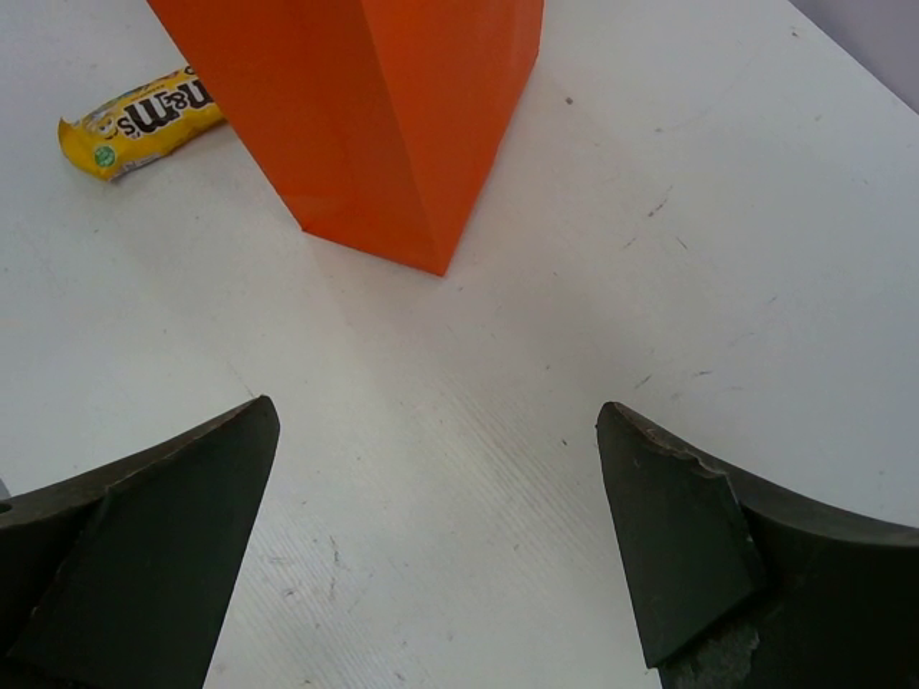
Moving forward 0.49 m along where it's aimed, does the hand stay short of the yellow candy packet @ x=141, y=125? No
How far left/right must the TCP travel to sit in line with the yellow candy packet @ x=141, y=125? 0.225 m left
